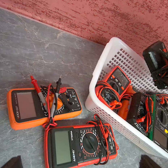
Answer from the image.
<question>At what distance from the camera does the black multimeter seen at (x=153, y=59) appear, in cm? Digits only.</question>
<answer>33.0</answer>
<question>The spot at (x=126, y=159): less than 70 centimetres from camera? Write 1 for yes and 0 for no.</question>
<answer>1</answer>
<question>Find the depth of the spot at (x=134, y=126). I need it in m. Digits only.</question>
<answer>0.313</answer>
